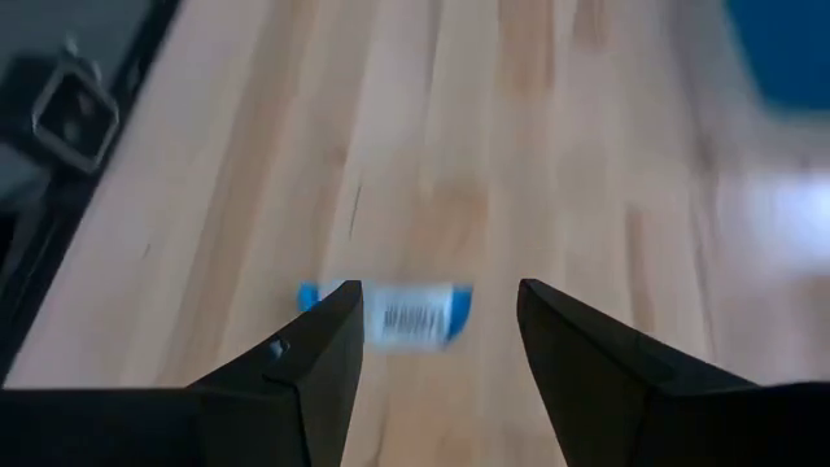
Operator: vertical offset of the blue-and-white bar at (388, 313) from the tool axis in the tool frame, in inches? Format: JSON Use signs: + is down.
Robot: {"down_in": 2.3}
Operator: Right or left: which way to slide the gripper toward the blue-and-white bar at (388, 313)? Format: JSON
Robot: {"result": "left"}
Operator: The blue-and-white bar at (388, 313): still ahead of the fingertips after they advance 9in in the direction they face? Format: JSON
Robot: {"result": false}
